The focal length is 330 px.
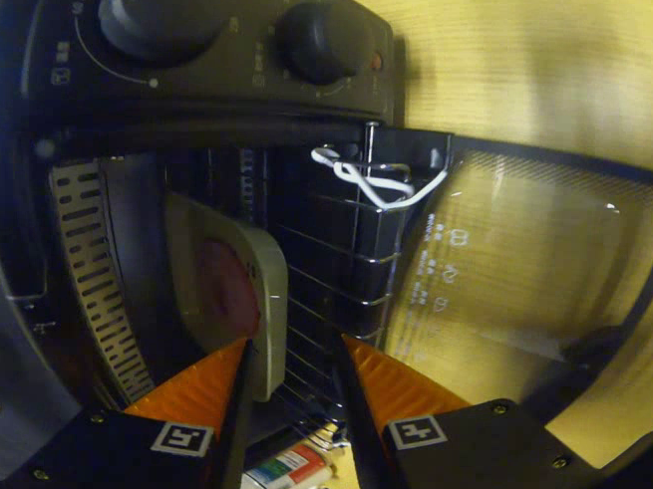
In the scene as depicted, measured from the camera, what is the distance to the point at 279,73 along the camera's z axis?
3.83 inches

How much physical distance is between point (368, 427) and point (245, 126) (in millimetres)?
118

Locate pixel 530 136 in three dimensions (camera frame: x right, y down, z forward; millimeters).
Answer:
(107, -57, 129)

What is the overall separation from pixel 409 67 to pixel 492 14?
0.067m

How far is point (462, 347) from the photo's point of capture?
0.190 metres

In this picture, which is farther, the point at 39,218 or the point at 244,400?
the point at 244,400

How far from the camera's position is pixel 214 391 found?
0.321 ft

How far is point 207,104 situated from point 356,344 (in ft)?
0.417

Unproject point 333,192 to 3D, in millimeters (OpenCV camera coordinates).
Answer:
(4, -28, 152)

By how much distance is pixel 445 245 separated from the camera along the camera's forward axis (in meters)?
0.182

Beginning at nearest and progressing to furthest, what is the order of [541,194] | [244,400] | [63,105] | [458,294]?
[63,105] < [244,400] < [541,194] < [458,294]

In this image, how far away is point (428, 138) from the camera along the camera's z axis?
0.131 m

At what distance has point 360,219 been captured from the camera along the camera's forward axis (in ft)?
0.477

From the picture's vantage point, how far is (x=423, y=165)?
0.137 m

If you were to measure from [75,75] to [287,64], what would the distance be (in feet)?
0.245

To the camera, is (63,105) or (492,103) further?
(492,103)

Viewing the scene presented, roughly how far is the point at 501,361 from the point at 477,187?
125 millimetres

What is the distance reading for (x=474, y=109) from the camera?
14.4cm

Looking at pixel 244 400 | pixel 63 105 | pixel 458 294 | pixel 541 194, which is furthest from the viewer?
pixel 458 294

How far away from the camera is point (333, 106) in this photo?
124 mm

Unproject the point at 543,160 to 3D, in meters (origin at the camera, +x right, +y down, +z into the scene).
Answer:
(0.112, -0.043, 0.128)

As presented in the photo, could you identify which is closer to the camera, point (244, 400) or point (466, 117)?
point (244, 400)

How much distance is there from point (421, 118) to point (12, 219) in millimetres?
197
